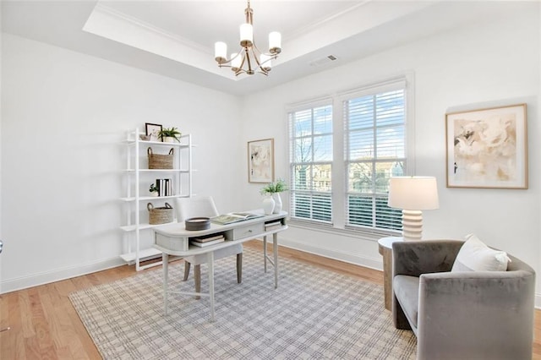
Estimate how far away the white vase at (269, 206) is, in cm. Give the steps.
Endpoints: (268, 196), (268, 214)
Actual size: about 19.6 cm
Size in pixels = 214 - 196 = 18 px
Focal length: about 260 px
Depth = focal length * actual size / size in pixels = 260 * 19.6 / 18 = 283.1 cm
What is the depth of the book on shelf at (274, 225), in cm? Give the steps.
Endpoints: (264, 227), (281, 223)
Actual size: about 18.0 cm
Size in pixels = sqrt((281 - 264)^2 + (227 - 223)^2) = 17 px
Depth = focal length * actual size / size in pixels = 260 * 18.0 / 17 = 275.3 cm
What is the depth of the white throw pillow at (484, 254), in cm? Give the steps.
Endpoints: (454, 260), (511, 260)
Actual size: about 35.9 cm
Size in pixels = 511 - 454 = 57 px
Depth = focal length * actual size / size in pixels = 260 * 35.9 / 57 = 163.8 cm
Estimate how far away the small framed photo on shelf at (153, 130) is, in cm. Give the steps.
Endpoints: (153, 123), (153, 140)
Actual size: about 25.0 cm
Size in pixels = 140 - 123 = 17 px
Depth = focal length * actual size / size in pixels = 260 * 25.0 / 17 = 382.4 cm
